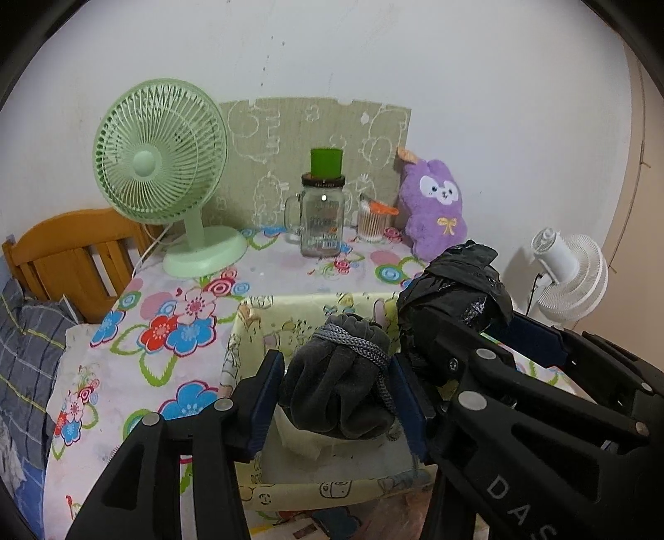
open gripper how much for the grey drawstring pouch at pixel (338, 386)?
4.3 centimetres
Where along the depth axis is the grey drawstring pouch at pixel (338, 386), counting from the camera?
9.8 centimetres
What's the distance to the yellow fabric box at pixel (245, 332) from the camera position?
18.8 centimetres
